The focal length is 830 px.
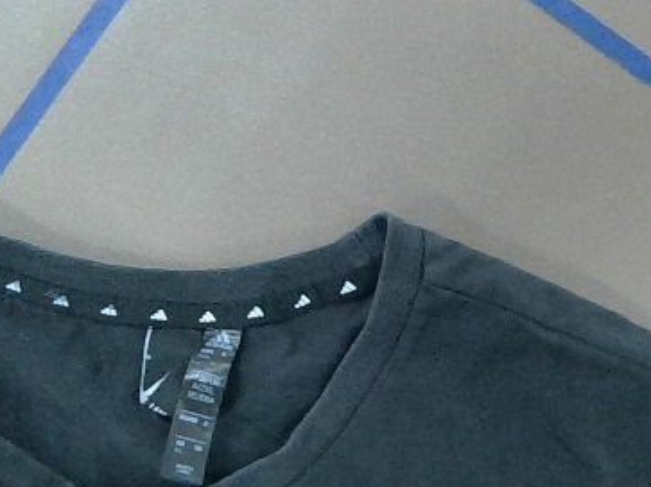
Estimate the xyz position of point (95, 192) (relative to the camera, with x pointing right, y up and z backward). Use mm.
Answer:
(-91, 20, -333)

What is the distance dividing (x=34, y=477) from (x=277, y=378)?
9.8 centimetres

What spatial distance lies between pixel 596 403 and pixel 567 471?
28 mm

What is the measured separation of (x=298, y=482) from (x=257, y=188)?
0.381 ft

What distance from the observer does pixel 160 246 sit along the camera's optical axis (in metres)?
0.33

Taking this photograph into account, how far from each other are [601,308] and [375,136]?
4.35 inches

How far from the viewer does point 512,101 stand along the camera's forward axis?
0.34 m

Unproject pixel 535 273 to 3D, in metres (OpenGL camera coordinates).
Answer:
(0.083, -0.012, -0.328)

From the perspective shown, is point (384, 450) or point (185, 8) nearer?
point (384, 450)

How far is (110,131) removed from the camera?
0.34m

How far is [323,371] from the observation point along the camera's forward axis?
0.32 metres

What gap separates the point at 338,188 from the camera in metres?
0.33

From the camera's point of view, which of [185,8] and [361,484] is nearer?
[361,484]

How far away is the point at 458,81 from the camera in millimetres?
337

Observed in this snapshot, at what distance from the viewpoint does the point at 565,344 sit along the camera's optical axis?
0.31 metres

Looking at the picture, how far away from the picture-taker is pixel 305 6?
34.2 centimetres

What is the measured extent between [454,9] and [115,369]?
0.20m

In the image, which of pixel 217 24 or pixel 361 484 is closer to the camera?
pixel 361 484

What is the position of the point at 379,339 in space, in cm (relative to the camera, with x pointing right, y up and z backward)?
(2.0, -3.6, -31.2)

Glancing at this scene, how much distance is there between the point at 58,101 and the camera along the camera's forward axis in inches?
13.29

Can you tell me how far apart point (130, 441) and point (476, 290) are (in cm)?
14.5
